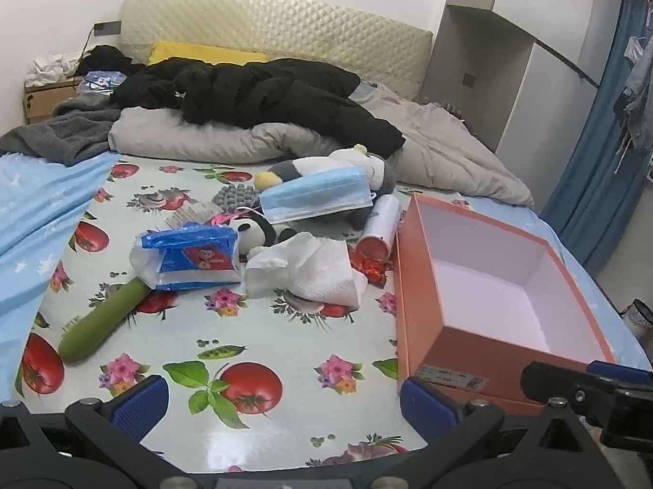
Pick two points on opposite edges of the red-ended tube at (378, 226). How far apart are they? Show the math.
Actual span ≈ 5.5 cm
Opposite edges: (366, 221), (395, 234)
Span in pixels = √((395 − 366)² + (234 − 221)²) = 32 px
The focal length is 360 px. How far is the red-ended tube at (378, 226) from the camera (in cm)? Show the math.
Depth = focal length × actual span / span in pixels = 360 × 5.5 / 32 = 61.9 cm
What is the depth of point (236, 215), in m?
0.549
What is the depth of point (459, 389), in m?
0.383
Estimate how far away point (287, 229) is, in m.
0.564
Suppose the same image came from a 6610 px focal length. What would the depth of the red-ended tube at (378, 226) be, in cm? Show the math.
Depth = focal length × actual span / span in pixels = 6610 × 5.5 / 32 = 1136.1 cm
